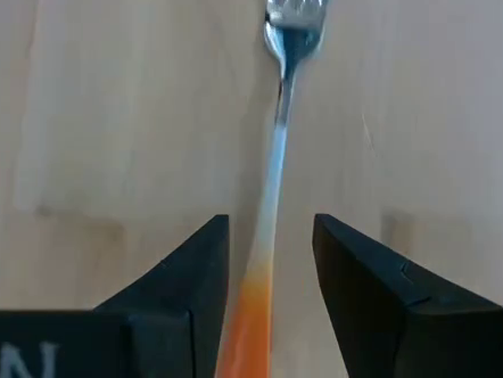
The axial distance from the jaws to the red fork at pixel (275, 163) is 2.5 centimeters.
